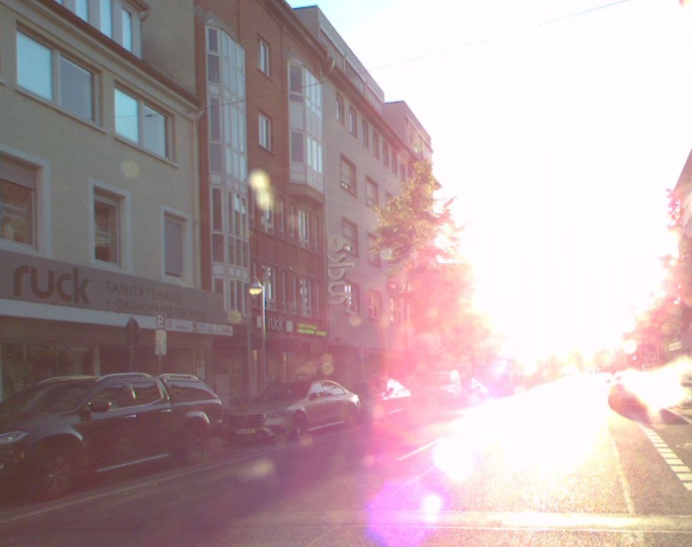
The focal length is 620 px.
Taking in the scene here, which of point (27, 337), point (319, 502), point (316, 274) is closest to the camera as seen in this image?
point (319, 502)

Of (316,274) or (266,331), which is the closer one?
(266,331)

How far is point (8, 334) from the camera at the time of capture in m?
14.3

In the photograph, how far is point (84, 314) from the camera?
1513cm

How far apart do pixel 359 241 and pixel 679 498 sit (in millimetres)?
27482

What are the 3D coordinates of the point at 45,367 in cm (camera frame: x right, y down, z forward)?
(-891, 303, 2210)

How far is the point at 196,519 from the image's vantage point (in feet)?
25.6

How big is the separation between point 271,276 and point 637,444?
16.5m

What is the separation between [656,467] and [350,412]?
11041 millimetres

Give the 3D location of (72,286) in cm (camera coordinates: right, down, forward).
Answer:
(-539, 37, 1485)

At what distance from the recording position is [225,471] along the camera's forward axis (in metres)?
12.5

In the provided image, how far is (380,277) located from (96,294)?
2201cm

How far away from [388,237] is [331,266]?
331 centimetres

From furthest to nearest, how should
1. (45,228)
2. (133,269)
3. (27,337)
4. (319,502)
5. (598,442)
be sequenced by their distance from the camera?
(133,269) → (45,228) → (27,337) → (598,442) → (319,502)

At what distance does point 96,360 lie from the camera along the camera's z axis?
16749 millimetres

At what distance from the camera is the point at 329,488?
358 inches

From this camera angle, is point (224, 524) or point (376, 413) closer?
point (224, 524)

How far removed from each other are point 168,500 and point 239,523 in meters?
2.64

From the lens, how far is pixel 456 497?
7525 mm

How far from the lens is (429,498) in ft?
25.2

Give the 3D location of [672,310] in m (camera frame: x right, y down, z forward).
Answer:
(12.52, 1.24, 21.83)

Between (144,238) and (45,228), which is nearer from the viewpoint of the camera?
(45,228)

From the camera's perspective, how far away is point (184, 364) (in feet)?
66.0
